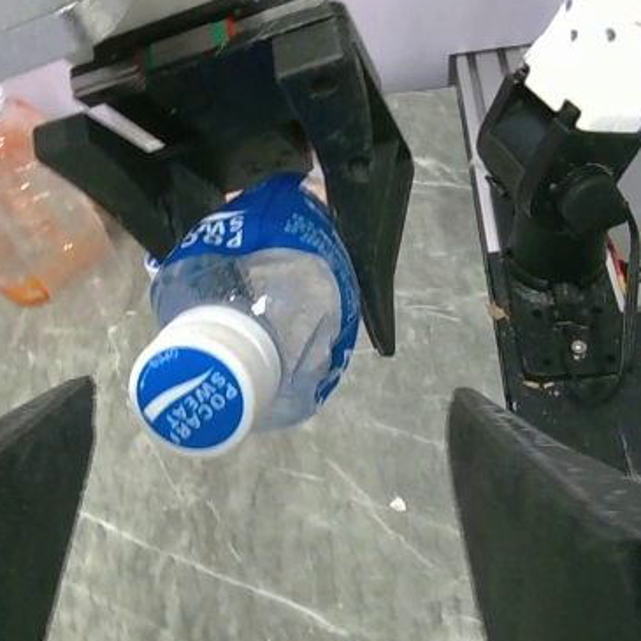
If the white cap located at (204, 378) were used as a stand-in for the size of the bottle located at (255, 297), would that underestimate or overestimate the size of the bottle located at (255, 297)?
Underestimate.
Would making a life-size cutout of the bottle located at (255, 297) as large as the white cap located at (204, 378) really is require scaling it down?
Yes.
Was the camera aimed too far right to have the white cap located at (204, 378) centred?
Yes.
